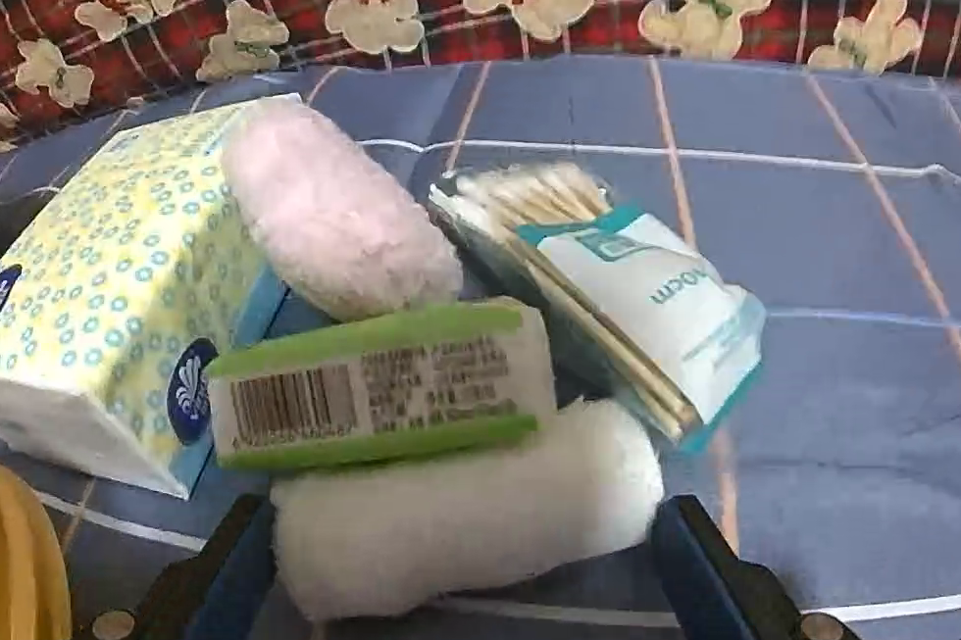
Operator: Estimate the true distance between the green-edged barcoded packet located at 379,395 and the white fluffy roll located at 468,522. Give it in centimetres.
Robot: Looks like 2.9 cm.
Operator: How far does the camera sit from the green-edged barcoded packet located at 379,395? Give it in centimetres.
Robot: The green-edged barcoded packet located at 379,395 sits about 10.9 cm away.
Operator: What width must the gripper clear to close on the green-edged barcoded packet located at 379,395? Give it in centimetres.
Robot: Maybe 2.7 cm.
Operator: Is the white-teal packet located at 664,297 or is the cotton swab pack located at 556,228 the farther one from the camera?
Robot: That's the cotton swab pack.
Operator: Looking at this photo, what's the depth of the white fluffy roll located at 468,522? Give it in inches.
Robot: The depth is 4.3 in.
